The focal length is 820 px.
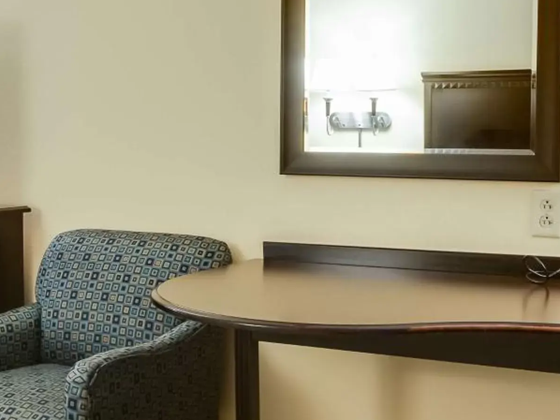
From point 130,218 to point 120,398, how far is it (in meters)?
0.77

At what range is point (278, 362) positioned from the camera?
2.31 metres

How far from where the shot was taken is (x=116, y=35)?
245 centimetres

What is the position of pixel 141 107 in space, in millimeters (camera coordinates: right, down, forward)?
(-416, -306, 2434)

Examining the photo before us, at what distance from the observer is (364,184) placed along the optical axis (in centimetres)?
218

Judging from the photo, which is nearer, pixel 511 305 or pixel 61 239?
pixel 511 305

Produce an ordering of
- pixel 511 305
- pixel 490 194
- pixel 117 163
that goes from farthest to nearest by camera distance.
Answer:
pixel 117 163 > pixel 490 194 > pixel 511 305

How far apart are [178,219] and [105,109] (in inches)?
16.3

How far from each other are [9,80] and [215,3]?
78 cm

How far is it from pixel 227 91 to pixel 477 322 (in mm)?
1121

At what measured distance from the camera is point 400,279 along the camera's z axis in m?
1.96

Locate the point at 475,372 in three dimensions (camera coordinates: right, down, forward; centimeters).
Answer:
(49, 41, 209)

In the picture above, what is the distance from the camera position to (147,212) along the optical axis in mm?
2447

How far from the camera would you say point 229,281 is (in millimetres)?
1911

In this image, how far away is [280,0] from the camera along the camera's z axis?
7.29 feet

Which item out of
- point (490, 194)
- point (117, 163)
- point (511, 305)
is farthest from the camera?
point (117, 163)

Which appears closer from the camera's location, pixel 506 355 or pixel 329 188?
pixel 506 355

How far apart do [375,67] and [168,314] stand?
84 centimetres

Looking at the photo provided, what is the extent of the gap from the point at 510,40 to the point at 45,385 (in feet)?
4.69

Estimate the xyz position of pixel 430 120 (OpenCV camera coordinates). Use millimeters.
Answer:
(382, -230, 2109)

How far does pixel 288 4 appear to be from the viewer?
2.19m

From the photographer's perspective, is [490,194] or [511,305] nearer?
[511,305]

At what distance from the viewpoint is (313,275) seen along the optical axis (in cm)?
201
